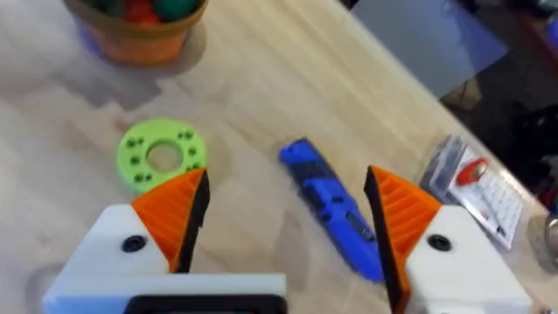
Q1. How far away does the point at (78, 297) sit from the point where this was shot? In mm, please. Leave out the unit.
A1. 93

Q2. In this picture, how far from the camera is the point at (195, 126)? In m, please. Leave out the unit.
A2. 0.377

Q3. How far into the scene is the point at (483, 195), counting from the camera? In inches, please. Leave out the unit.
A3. 19.6

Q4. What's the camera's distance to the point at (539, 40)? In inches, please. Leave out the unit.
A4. 43.9

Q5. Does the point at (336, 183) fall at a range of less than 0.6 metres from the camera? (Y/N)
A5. Y

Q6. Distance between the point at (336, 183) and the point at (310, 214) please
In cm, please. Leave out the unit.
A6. 5.4

